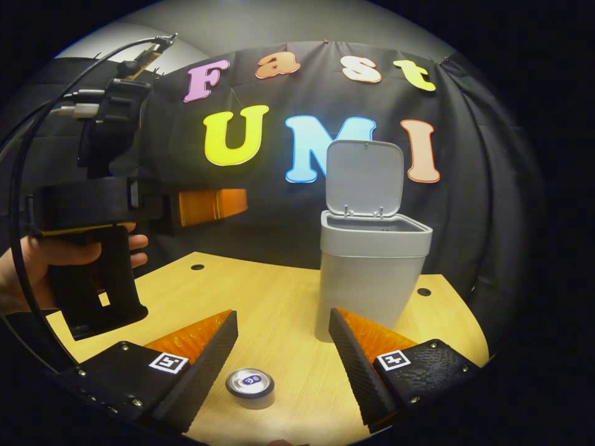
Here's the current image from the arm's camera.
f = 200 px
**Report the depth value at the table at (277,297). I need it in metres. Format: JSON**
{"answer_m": 0.538}

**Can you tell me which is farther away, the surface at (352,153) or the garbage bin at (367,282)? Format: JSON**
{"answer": "surface at (352,153)"}

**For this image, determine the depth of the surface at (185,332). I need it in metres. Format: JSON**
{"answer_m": 0.093}

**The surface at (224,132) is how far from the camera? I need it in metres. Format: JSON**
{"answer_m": 0.719}

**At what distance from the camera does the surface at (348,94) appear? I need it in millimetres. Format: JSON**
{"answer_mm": 643}

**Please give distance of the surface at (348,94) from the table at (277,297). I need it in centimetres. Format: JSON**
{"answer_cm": 90.5}

